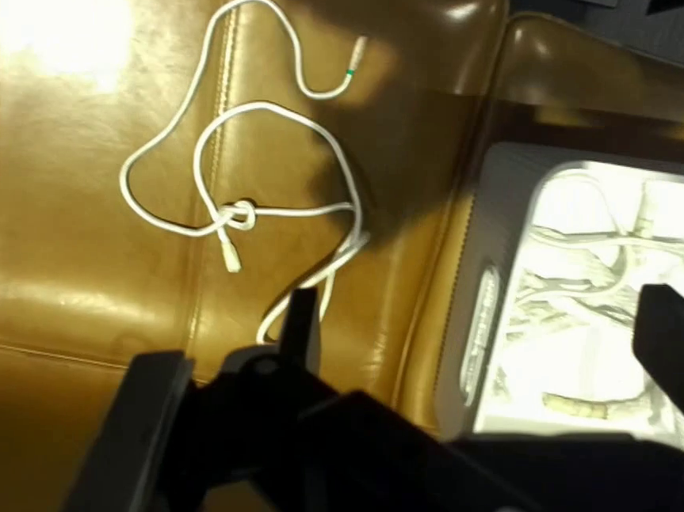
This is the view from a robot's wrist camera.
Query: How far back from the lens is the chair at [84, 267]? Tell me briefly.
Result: It's roughly 543 mm from the lens.
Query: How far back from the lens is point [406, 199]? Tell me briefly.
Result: It's roughly 513 mm from the lens.
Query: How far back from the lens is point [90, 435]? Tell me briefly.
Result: It's roughly 506 mm from the lens.
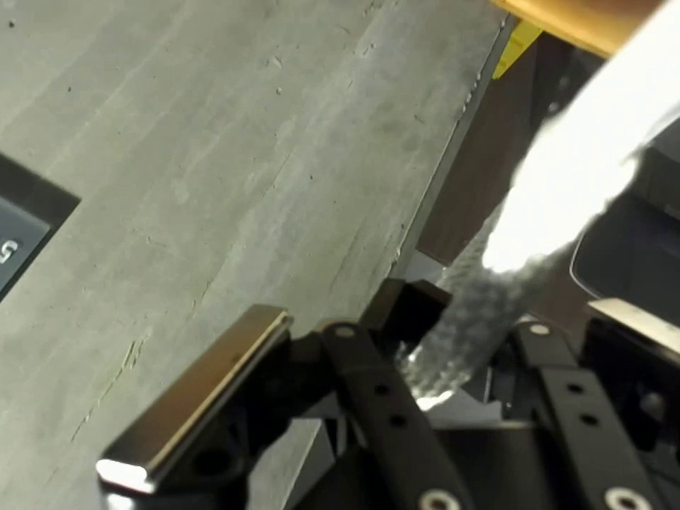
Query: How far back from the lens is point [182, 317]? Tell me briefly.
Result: It's roughly 443 mm from the lens.
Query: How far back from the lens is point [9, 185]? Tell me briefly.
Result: It's roughly 445 mm from the lens.
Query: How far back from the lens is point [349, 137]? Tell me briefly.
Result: It's roughly 550 mm from the lens.
